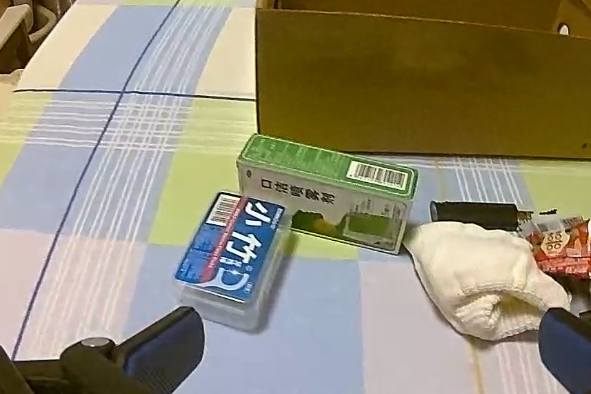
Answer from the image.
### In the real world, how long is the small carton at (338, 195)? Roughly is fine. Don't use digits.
eleven centimetres

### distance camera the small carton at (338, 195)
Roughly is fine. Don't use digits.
thirty-two centimetres

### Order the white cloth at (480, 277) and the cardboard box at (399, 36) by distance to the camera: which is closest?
the white cloth

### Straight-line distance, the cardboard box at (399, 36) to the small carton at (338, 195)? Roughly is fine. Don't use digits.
twelve centimetres

